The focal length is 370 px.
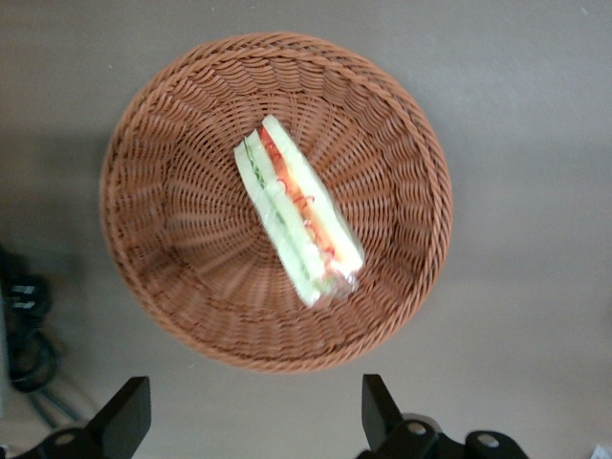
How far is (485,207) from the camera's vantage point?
1.172 ft

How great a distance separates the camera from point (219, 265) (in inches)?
14.32

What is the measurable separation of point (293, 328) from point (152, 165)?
0.202 m

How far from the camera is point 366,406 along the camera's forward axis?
0.138m

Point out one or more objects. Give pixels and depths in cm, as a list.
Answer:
- sandwich [299, 209]: 26.0 cm
- basket [172, 115]: 30.0 cm

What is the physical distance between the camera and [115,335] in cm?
41.1

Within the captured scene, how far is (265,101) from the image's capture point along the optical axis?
0.313 meters

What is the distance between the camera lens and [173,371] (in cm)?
42.7

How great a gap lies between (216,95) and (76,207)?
186 millimetres

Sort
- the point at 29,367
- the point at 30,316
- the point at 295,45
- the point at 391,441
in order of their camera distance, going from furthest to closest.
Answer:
1. the point at 29,367
2. the point at 30,316
3. the point at 295,45
4. the point at 391,441

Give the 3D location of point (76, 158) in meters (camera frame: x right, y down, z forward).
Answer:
(-0.218, -0.071, 0.346)

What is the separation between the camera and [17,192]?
0.358 m

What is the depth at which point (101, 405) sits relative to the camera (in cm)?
44.5

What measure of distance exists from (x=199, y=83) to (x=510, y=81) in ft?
0.858

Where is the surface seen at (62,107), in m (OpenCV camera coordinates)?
(-0.221, -0.114, 0.331)

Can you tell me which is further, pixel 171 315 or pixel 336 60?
pixel 171 315

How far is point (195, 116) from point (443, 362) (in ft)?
1.196

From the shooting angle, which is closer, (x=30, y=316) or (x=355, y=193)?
(x=355, y=193)
